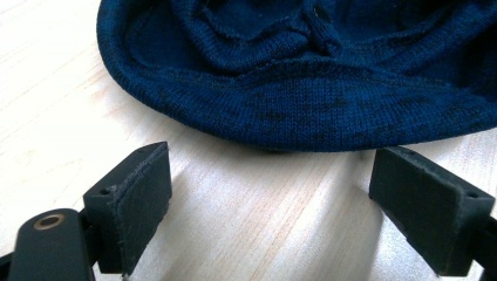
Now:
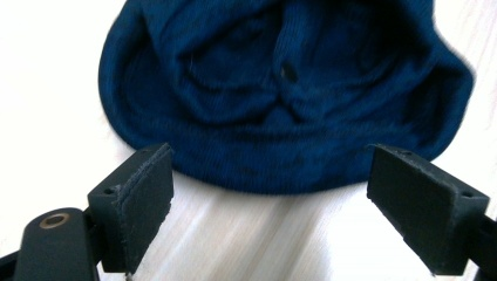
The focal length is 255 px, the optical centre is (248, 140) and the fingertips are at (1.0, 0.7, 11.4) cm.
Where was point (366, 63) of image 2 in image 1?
[408, 23]
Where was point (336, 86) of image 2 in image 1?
[377, 40]
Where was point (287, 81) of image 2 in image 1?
[321, 20]
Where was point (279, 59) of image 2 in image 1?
[311, 1]
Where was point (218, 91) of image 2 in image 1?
[237, 44]
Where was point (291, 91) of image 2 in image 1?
[326, 30]
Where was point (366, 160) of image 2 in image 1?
[424, 114]
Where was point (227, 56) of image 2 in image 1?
[248, 8]
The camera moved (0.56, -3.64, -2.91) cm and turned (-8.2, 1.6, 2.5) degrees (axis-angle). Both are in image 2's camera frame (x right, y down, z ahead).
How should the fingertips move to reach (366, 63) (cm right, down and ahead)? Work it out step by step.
In image 1: (408, 23)
Lens distortion: small
With the camera's turn undone = (408, 23) rotated by (8.2, -1.6, -2.5) degrees = (405, -29)
Disparity in y = -29 - 63 = -92 px
Pixels from centre = -29 - 140 = -169 px
Depth = (focal length × move down - pixels from centre × move ahead) / disparity = (255 × (-3.64) - (-169) × (-2.91)) / (-92) = (-928.2 - 491.79) / (-92) = -1419.99 / (-92) = 15.4 cm
Right of the camera = (x - centre x) × depth / focal length = (366 - 248) × 15.4 / 255 = 7.1 cm
Down from the camera = (y - centre y) × depth / focal length = (63 - 140) × 15.4 / 255 = -4.7 cm
Offset = (right, down, depth) - fingertips = (7.1, -4.7, 15.4) - (1.0, 0.7, 11.4) = (6.1, -5.4, 4.0) cm
Would closing now pinch that exact spot? no
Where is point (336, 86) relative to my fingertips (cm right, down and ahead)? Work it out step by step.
In image 1: (377, 40)
Lens distortion: small
With the camera's turn undone = (377, 40) rotated by (8.2, -1.6, -2.5) degrees = (371, -9)
Disparity in y = -9 - 86 = -95 px
Pixels from centre = -9 - 140 = -149 px
Depth = (focal length × move down - pixels from centre × move ahead) / disparity = (255 × (-3.64) - (-149) × (-2.91)) / (-95) = (-928.2 - 433.59) / (-95) = -1361.79 / (-95) = 14.3 cm
Right of the camera = (x - centre x) × depth / focal length = (336 - 248) × 14.3 / 255 = 4.9 cm
Down from the camera = (y - centre y) × depth / focal length = (86 - 140) × 14.3 / 255 = -3.0 cm
Offset = (right, down, depth) - fingertips = (4.9, -3.0, 14.3) - (1.0, 0.7, 11.4) = (3.9, -3.7, 2.9) cm
Would closing now pinch that exact spot? no
